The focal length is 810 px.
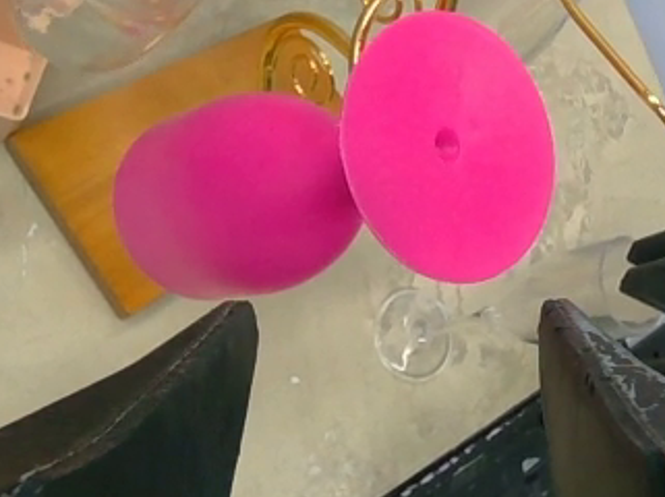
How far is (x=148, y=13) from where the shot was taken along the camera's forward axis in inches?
11.64

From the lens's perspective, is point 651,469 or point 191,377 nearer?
point 651,469

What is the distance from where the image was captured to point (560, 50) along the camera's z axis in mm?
748

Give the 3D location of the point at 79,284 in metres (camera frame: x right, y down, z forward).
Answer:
(-0.144, 0.020, 0.490)

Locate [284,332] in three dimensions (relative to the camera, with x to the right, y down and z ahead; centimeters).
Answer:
(-3.0, 5.4, 54.7)

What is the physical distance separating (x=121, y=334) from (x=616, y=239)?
454 mm

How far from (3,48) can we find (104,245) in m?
0.131

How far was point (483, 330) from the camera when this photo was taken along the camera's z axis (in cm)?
63.0

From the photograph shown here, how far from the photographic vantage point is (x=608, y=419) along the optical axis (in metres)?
0.090

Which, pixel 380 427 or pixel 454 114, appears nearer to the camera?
pixel 454 114

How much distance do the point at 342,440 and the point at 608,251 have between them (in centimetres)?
29.7

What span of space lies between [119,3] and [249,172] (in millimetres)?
82

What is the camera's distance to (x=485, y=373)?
0.623 m

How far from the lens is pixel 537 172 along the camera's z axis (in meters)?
0.231

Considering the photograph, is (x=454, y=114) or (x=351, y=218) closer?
(x=454, y=114)

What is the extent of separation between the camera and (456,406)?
60.3 centimetres

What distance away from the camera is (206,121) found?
11.01 inches
